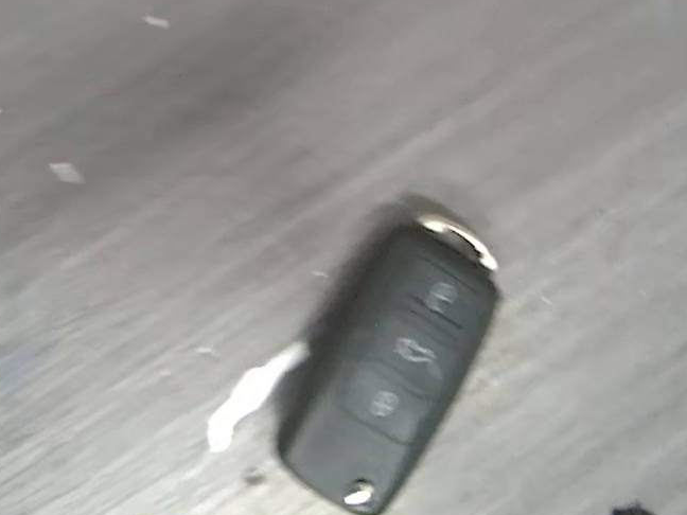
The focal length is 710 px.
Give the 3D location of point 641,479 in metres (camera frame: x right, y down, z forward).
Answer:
(0.074, 0.050, 0.196)

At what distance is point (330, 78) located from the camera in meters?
0.172

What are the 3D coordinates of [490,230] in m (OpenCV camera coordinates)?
(0.036, -0.008, 0.182)

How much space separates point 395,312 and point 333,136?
0.042 m

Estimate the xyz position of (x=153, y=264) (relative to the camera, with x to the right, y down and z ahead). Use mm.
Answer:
(-48, 1, 177)

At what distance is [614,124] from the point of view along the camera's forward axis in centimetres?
18.0

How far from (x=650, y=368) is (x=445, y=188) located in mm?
67

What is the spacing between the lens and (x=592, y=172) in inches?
7.13

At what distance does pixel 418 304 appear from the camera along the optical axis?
172mm

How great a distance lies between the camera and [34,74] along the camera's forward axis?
167 millimetres

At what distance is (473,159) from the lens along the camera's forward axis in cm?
17.9

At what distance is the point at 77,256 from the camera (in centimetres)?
17.5

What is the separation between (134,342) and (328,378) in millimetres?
50

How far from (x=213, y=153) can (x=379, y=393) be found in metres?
0.066

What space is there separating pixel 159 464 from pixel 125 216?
0.059 m

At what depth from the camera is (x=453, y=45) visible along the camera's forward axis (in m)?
0.173

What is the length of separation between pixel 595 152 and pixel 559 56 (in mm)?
24

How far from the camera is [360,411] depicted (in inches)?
6.85
